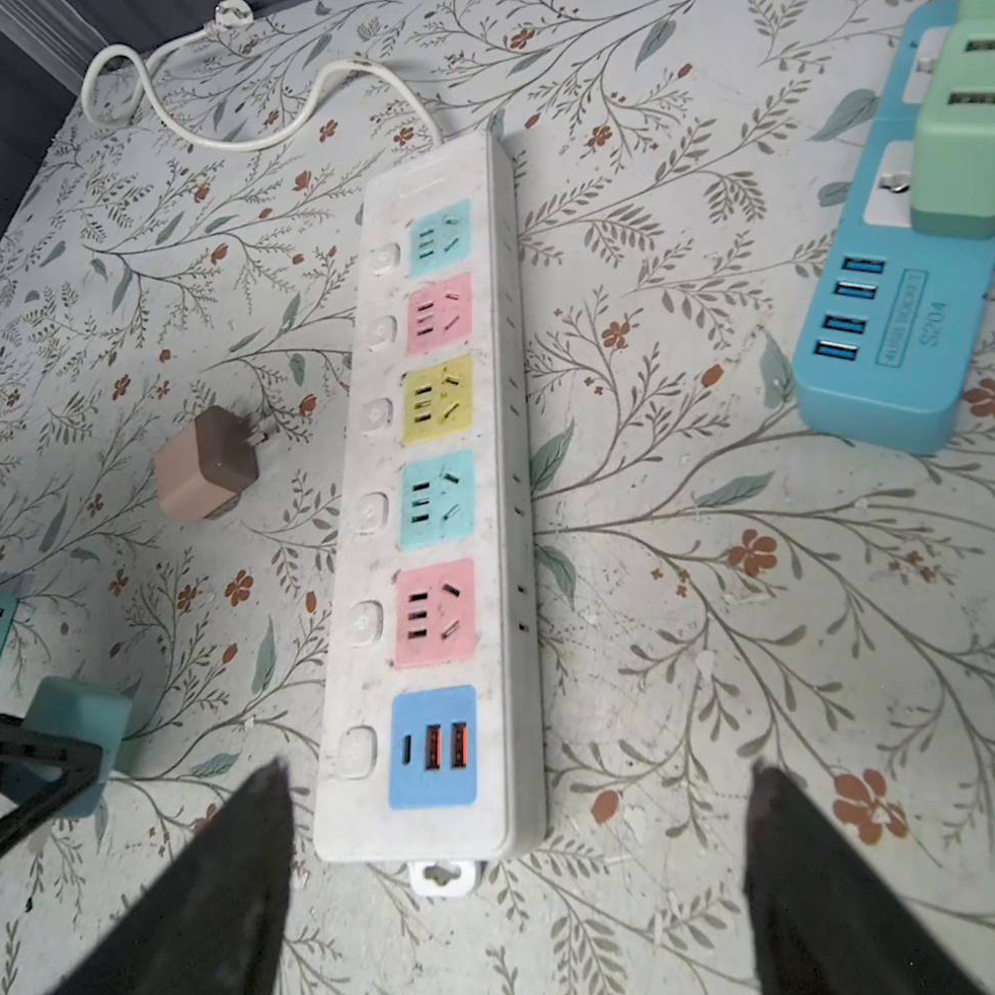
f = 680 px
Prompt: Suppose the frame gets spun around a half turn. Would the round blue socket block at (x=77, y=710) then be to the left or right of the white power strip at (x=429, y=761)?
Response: Right

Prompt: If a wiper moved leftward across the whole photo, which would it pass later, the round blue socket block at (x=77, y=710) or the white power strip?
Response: The round blue socket block

